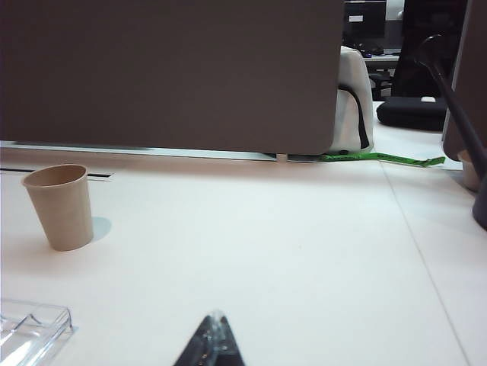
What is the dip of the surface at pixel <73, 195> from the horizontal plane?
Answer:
82°
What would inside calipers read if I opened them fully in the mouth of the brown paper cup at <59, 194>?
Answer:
6.8 cm
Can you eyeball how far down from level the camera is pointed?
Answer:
24°
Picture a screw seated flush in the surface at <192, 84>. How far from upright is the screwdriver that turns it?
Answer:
89°
